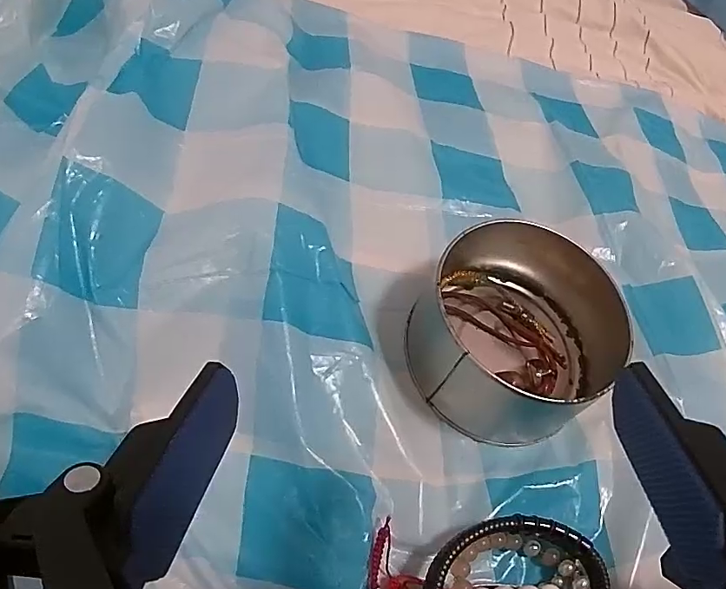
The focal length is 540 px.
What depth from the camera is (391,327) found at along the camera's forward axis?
25.4 centimetres

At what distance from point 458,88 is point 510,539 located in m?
0.335

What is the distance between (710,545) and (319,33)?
40.9cm

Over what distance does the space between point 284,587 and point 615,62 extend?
2.109ft

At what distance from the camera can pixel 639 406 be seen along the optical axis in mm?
96

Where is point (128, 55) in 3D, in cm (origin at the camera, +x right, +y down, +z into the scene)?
(-13.2, -12.5, 25.2)

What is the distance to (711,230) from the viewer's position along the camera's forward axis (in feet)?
1.247

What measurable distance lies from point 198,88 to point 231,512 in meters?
0.218

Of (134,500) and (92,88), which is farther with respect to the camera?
(92,88)

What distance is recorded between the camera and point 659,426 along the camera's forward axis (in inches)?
3.45

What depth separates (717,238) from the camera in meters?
0.375

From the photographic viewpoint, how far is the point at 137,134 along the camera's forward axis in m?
0.233

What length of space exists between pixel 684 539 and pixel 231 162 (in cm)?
23.4

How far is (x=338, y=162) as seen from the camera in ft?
0.988

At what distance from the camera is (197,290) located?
21.5cm

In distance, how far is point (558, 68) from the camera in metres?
0.498

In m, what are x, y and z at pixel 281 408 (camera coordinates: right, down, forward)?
(-0.032, 0.045, 0.208)

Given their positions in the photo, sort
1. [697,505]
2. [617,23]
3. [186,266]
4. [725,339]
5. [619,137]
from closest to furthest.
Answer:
[697,505] → [186,266] → [725,339] → [619,137] → [617,23]

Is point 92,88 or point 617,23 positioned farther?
point 617,23

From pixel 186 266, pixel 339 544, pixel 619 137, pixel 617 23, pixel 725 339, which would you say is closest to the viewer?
pixel 339 544

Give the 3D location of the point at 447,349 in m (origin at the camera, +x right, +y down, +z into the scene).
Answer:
(0.034, 0.022, 0.213)

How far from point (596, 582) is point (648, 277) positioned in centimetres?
19.7

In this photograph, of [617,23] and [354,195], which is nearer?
[354,195]
